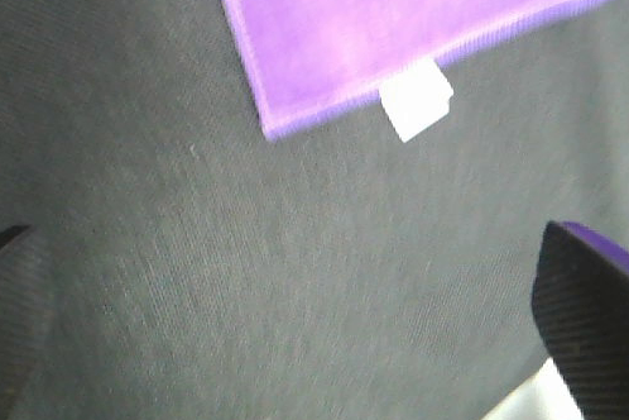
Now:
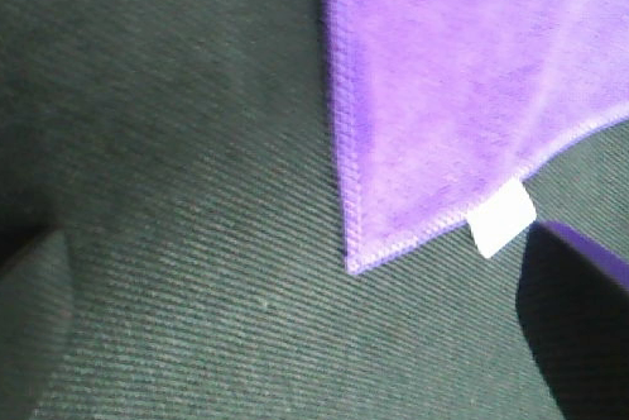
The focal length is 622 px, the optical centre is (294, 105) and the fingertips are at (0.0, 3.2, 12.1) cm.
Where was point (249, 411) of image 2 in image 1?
[194, 235]
